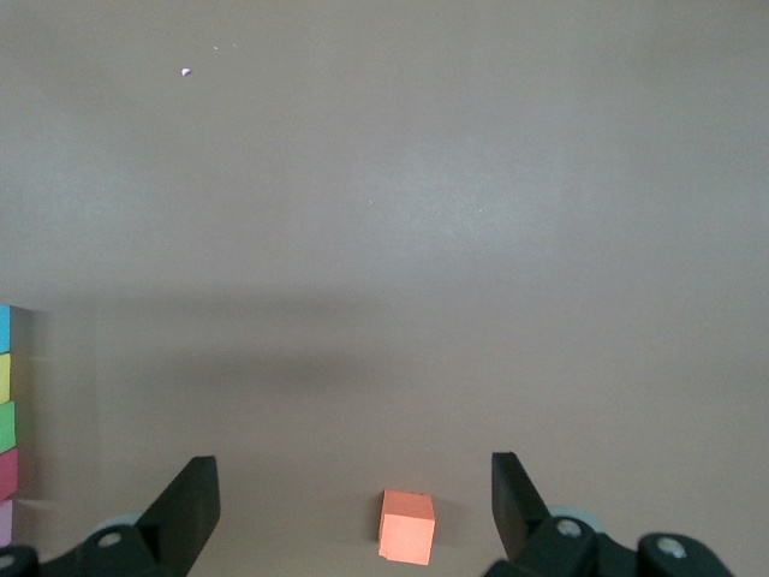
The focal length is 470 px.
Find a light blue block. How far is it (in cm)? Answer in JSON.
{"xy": [4, 307], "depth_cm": 57.0}
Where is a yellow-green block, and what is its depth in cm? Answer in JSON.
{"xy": [9, 408], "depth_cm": 58.6}
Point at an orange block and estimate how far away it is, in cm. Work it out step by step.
Pixel: (406, 523)
Opposite edges: (380, 523), (432, 531)
Apparent span = √((432 - 380)² + (531 - 523)²) = 53 px
Physical span ≈ 6.4 cm
Distance = focal length · physical span / apparent span = 470 · 6.4 / 53 = 56.8 cm
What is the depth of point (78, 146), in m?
0.561
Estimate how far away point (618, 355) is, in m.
0.598
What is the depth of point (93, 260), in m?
0.576
